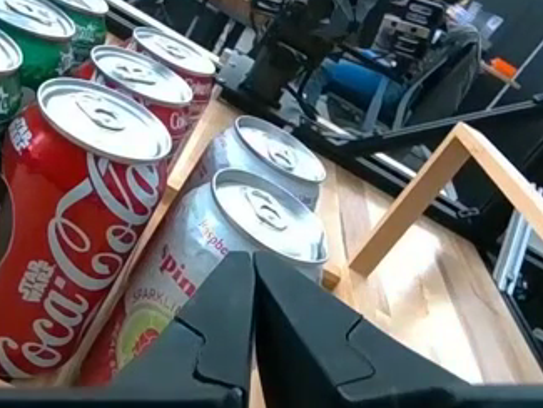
Query: How far back from the lens is the point at (x=251, y=181)? A rough figure will do.
Result: around 0.23 m
Query: which is nearer, the point at (x=324, y=249) or the point at (x=495, y=281)
Result: the point at (x=324, y=249)
Query: Is the point at (x=264, y=149) or the point at (x=301, y=107) the nearer one?
Result: the point at (x=264, y=149)
Query: Estimate how far from the lens the point at (x=508, y=239) is. A rough figure will do.
Result: around 0.74 m
Query: Next, the distance between the point at (x=324, y=249) and the point at (x=301, y=107). A rough figure will do.
Result: around 0.56 m
Query: What's the z-distance of the point at (x=29, y=229) from the camera? A rough figure will do.
Result: around 0.19 m
Query: Q: distance between the point at (x=264, y=149) and the point at (x=508, y=239)? A rough figure will do.
Result: around 0.56 m
